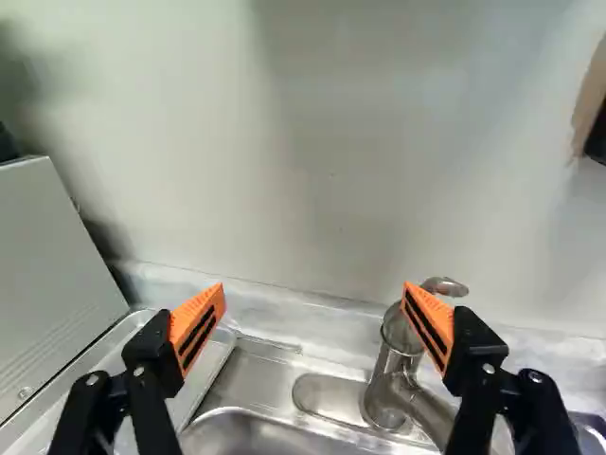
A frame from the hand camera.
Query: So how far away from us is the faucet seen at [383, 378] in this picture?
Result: 25.6 centimeters
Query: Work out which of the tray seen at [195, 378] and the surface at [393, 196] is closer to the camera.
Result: The surface at [393, 196]
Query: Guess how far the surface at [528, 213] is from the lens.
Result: 25.5 centimeters
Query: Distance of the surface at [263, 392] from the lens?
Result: 34.4 centimeters
